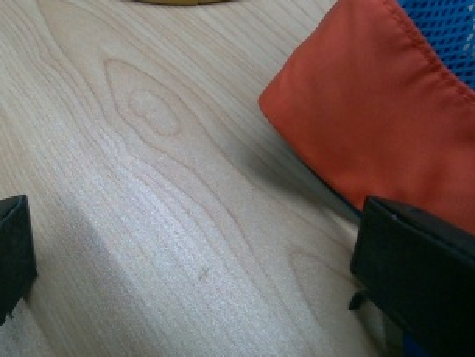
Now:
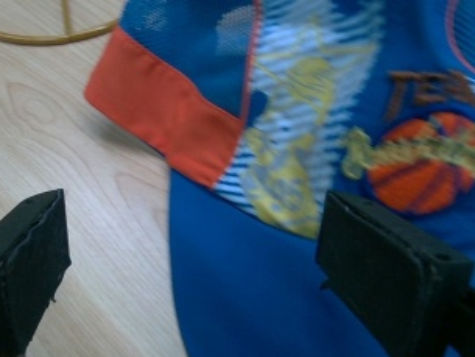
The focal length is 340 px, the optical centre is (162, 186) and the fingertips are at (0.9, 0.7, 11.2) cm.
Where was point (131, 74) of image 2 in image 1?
[373, 82]
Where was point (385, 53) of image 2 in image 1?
out of view
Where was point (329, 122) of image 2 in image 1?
out of view
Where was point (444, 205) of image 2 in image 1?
out of view
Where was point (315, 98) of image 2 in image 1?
out of view
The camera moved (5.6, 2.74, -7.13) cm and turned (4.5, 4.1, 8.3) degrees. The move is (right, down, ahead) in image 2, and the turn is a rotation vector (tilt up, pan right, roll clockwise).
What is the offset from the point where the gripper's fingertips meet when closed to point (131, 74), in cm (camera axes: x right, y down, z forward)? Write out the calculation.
Same point in image 1: (373, 82)
Lens distortion: small
Corrected for the turn = (373, 82) rotated by (-4.5, -4.1, -8.3) degrees = (322, 88)
Disparity in x = 322 − 131 = 191 px
Pixels from centre = 322 − 162 = 160 px
Depth = (focal length × move right − pixels from centre × move ahead) / disparity = (340 × 5.6 − 160 × (-7.13)) / 191 = (1904 − (-1140.8)) / 191 = 3044.8 / 191 = 15.9 cm
Right of the camera = (x − centre x) × depth / focal length = (131 − 162) × 15.9 / 340 = -1.4 cm
Down from the camera = (y − centre y) × depth / focal length = (74 − 186) × 15.9 / 340 = -5.2 cm
Offset = (right, down, depth) − fingertips = (-1.4, -5.2, 15.9) − (0.9, 0.7, 11.2) = (-2.3, -5.9, 4.7) cm
If I closed now, would that point be between the fingertips? no
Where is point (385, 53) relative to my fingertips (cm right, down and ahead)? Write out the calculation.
Same point in image 1: out of view, so can't triangulate
Estimated depth ≈ 9.8 cm
Right of the camera = (x − centre x) × depth / focal length = (385 − 162) × 9.8 / 340 = 6.4 cm
Down from the camera = (y − centre y) × depth / focal length = (53 − 186) × 9.8 / 340 = -3.8 cm
Offset = (right, down, depth) − fingertips = (6.4, -3.8, 9.8) − (0.9, 0.7, 11.2) = (5.5, -4.5, -1.4) cm
If I closed now, would that point be between the fingertips? no
